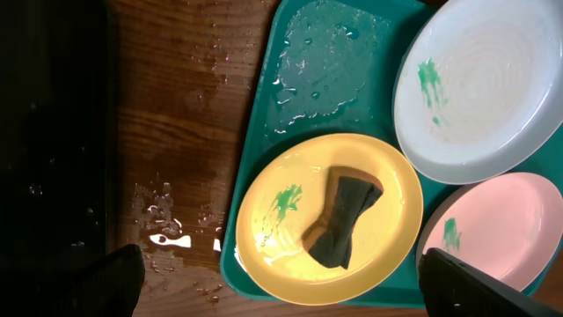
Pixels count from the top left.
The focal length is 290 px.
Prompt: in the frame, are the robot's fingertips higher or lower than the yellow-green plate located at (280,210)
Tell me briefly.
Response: The robot's fingertips are lower in the frame.

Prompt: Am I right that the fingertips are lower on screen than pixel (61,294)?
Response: No.

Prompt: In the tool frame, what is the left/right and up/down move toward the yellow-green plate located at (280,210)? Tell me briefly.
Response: Move 0.1 inches to the left and 3.7 inches down.

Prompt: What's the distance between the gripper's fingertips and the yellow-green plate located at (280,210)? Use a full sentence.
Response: Right now, the yellow-green plate located at (280,210) is 7.2 inches from the gripper tips.

